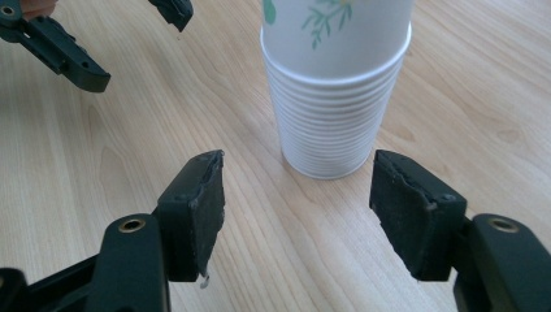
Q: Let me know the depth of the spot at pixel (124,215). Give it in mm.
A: It's roughly 222 mm from the lens.
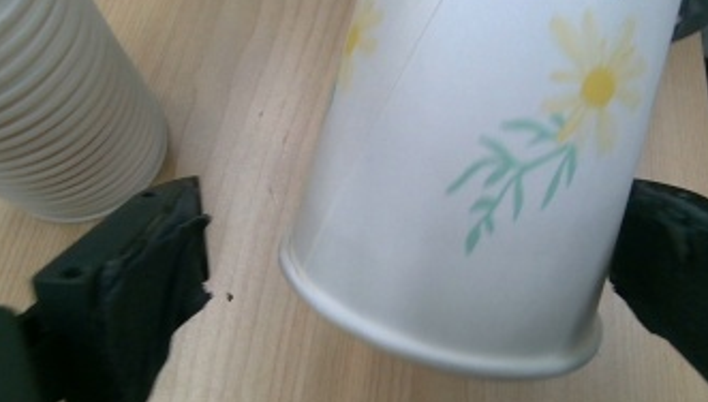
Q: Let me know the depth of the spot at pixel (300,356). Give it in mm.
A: It's roughly 179 mm from the lens.
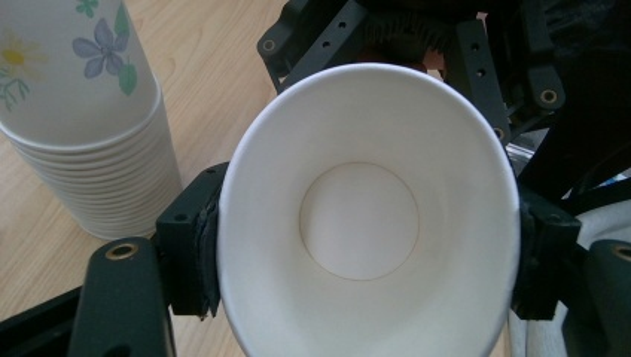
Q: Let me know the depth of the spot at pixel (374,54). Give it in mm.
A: It's roughly 158 mm from the lens.
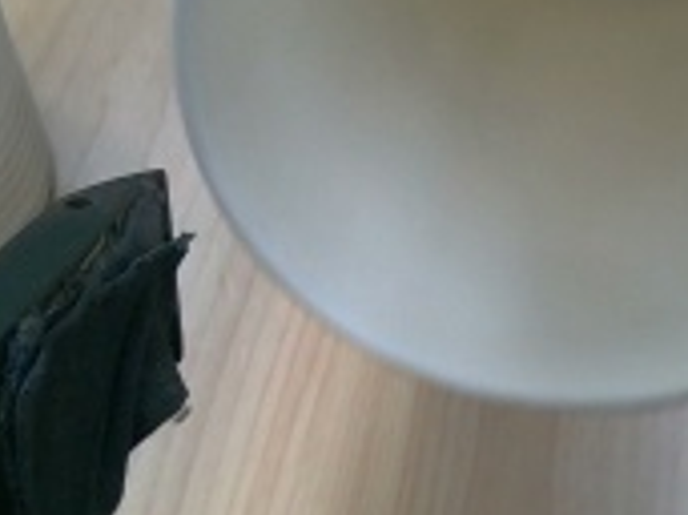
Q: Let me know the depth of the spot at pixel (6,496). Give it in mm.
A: It's roughly 71 mm from the lens.
